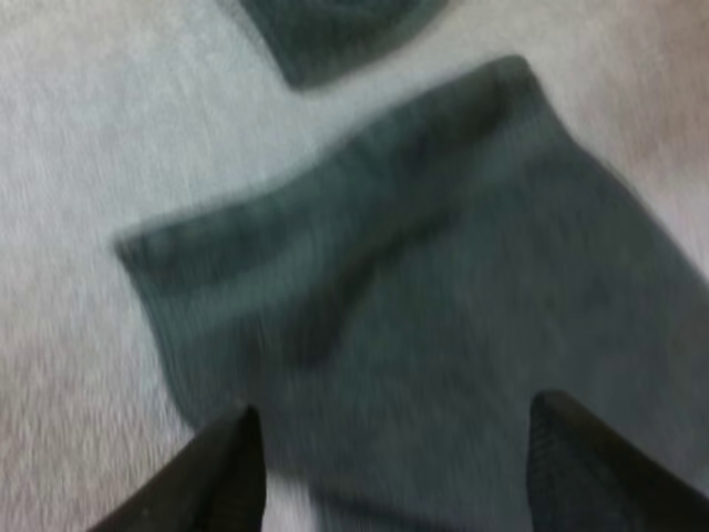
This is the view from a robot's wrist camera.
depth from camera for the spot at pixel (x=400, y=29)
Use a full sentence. From the viewpoint of this photo, the spot at pixel (x=400, y=29) is 15 inches away.
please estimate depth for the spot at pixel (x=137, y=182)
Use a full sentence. The spot at pixel (x=137, y=182) appears at a camera distance of 13 inches.
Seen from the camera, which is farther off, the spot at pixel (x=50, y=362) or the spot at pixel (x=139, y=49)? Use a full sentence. For the spot at pixel (x=50, y=362) versus the spot at pixel (x=139, y=49), the deeper object is the spot at pixel (x=139, y=49).
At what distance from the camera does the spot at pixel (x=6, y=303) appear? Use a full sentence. The spot at pixel (x=6, y=303) lies at roughly 12 inches from the camera.
